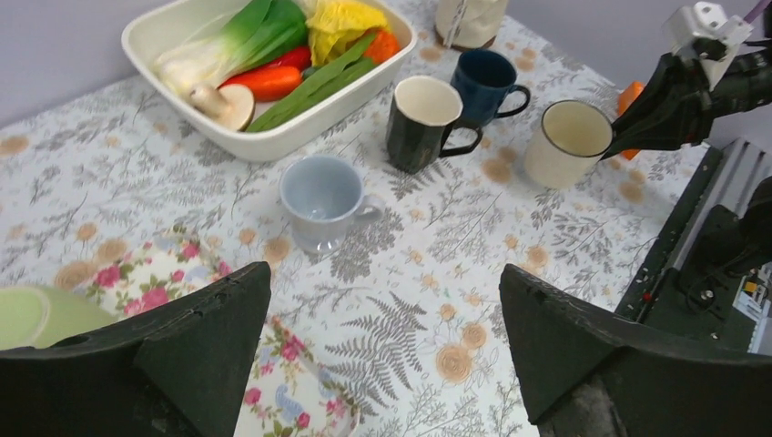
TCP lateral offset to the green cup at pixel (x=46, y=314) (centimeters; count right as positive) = -25
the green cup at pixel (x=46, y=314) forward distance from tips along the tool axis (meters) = 0.05
